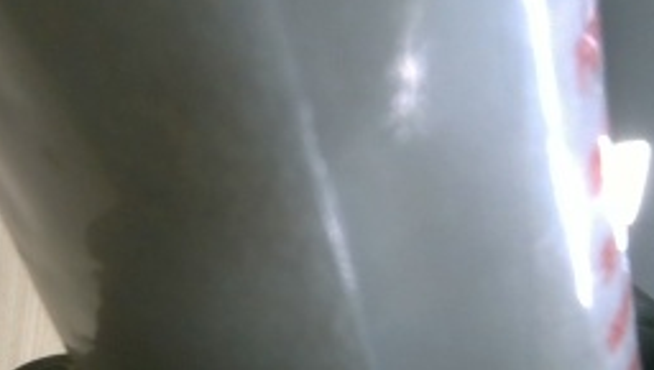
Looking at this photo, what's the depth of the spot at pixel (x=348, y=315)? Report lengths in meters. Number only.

0.053

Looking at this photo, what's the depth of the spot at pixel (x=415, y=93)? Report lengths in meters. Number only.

0.049

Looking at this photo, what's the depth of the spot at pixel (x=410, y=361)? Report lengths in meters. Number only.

0.055

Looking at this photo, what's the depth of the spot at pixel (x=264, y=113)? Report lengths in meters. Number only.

0.047

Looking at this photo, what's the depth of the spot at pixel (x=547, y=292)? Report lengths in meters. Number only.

0.057

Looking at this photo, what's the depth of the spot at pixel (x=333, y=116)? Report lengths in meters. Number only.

0.048

